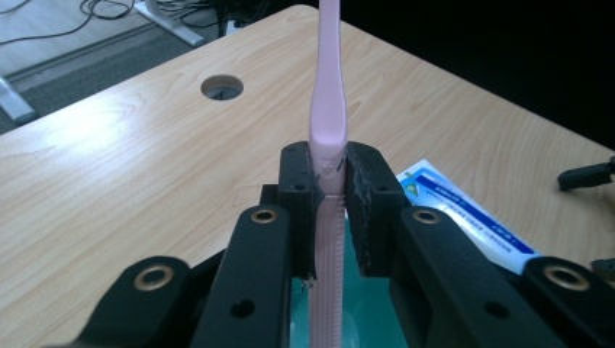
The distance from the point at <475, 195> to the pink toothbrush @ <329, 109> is 272 mm.
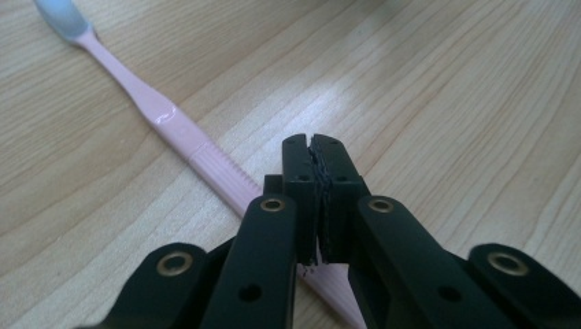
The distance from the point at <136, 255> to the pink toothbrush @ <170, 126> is 51 mm.
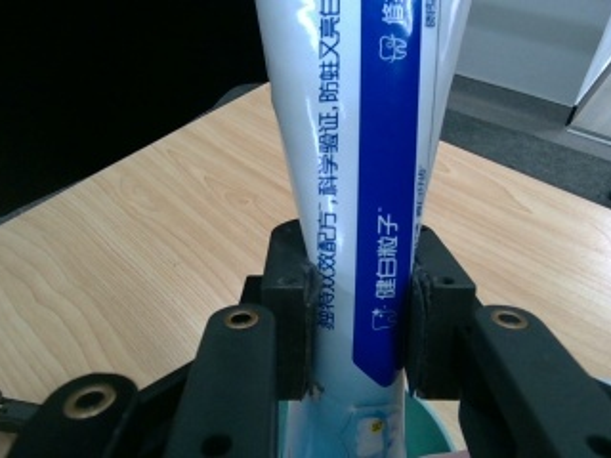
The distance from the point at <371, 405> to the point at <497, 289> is 263 mm.
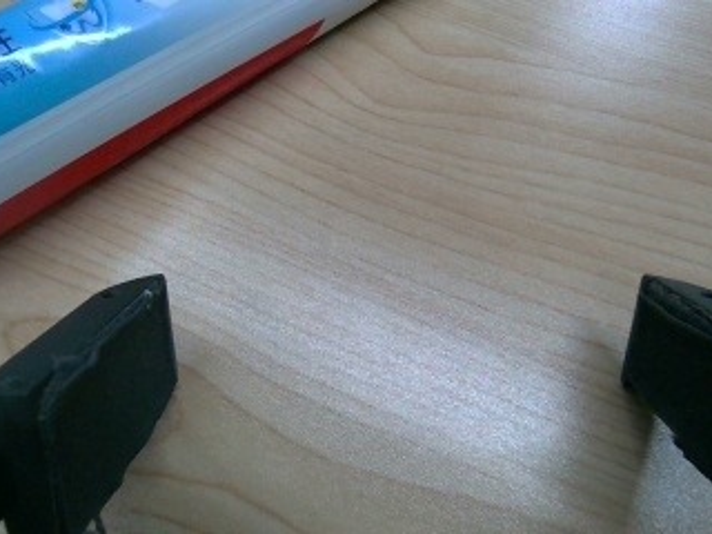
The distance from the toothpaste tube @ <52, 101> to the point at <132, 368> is 63 mm.
